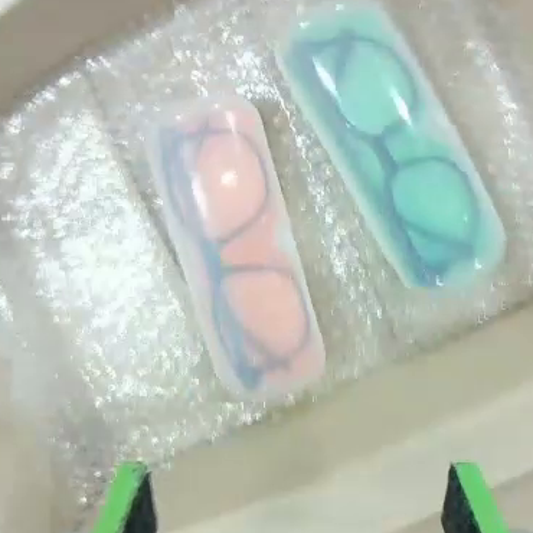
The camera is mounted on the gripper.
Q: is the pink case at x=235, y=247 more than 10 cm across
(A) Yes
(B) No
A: B
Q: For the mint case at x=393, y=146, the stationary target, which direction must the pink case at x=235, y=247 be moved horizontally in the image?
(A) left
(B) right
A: B
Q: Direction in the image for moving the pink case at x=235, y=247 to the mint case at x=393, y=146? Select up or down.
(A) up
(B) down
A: A
